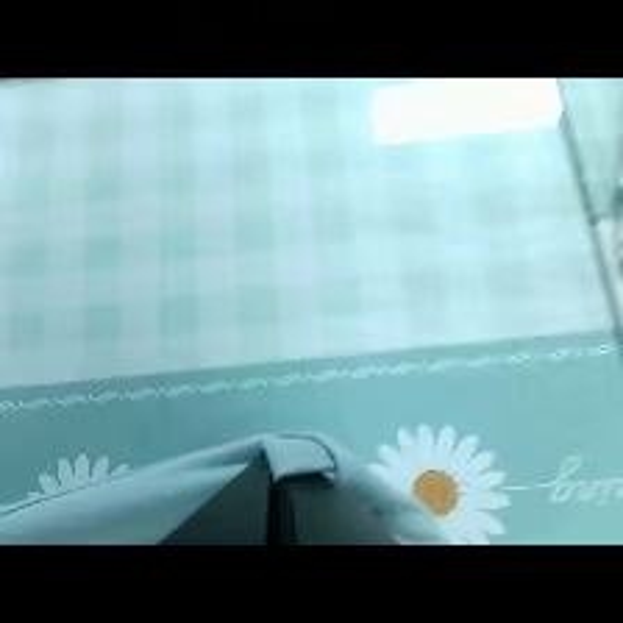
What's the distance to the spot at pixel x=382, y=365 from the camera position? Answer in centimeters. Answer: 59.4
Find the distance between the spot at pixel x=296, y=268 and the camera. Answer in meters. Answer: 0.636
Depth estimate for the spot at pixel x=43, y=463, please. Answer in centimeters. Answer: 60.4
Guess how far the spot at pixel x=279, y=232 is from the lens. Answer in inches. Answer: 25.6
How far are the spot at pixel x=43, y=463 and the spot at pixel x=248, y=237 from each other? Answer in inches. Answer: 11.7
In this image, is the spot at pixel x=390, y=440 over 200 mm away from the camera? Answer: yes
